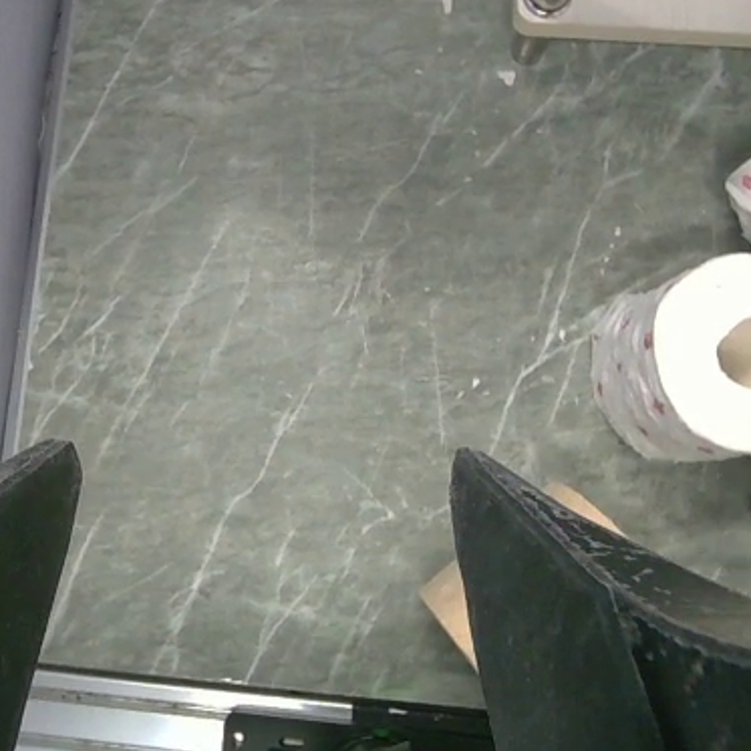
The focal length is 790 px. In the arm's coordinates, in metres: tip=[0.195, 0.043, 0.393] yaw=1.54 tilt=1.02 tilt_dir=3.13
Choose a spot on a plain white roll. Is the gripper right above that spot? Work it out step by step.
Plain white roll: pixel (735, 359)
Spot straight below the gripper: (326, 478)
Error right in the picture ≈ 0.223 m
Error up in the picture ≈ 0.062 m
Picture right, in the arm's axes = (cos(yaw), sin(yaw)) = (cos(1.54), sin(1.54)) = (0.031, 1.000)
Picture up, in the arm's axes = (-sin(yaw), cos(yaw)) = (-1.000, 0.031)
Move = error right · picture right + error up · picture up = 0.223 · (0.031, 1.000) + 0.062 · (-1.000, 0.031) = (-0.055, 0.225) m
New position = tip + move = (0.195, 0.043) + (-0.055, 0.225) = (0.140, 0.268) m
Distance to move = √((-0.055)² + 0.225²) = 0.232 m
Lined up (within 0.02 m)? 0.232 ≥ 0.02, so no
